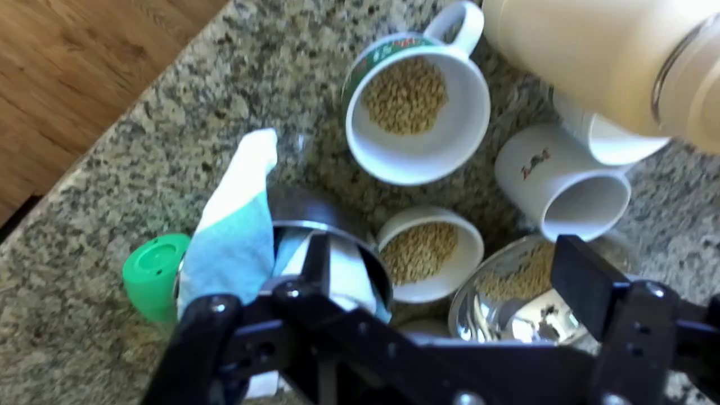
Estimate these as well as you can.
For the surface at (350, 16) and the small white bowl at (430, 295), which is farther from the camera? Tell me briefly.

Looks like the small white bowl at (430, 295).

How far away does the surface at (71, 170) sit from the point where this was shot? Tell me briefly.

About 16.1 inches.

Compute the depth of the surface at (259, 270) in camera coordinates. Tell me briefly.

Maybe 13.0 inches.

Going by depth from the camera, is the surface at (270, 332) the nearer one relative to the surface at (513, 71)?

yes

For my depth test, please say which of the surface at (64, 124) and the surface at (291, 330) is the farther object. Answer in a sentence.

The surface at (64, 124) is further.

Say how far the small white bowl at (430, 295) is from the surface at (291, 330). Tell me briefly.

Close to 16.5 inches.

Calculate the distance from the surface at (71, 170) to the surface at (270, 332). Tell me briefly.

Best guess: 15.9 inches.

